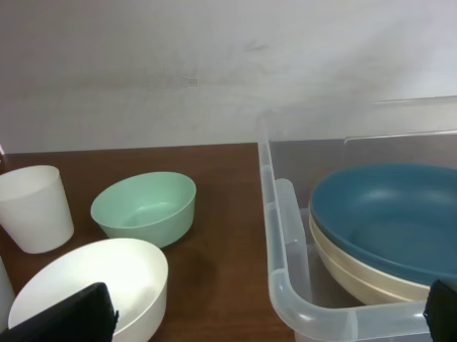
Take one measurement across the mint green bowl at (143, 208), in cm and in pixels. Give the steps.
Physical size ≈ 11.7 cm
Edge pixels: (98, 196), (193, 215)
Size in pixels = sqrt((193 - 98)^2 + (215 - 196)^2) = 97 px
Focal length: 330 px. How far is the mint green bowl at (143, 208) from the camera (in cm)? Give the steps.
Distance from the camera = focal length * physical size / size in pixels = 330 * 11.7 / 97 = 39.8 cm
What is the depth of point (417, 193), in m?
0.370
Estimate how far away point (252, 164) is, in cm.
54.7
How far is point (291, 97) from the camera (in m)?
0.592
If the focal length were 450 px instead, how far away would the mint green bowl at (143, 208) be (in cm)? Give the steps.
Distance from the camera = focal length * physical size / size in pixels = 450 * 11.7 / 97 = 54.3 cm
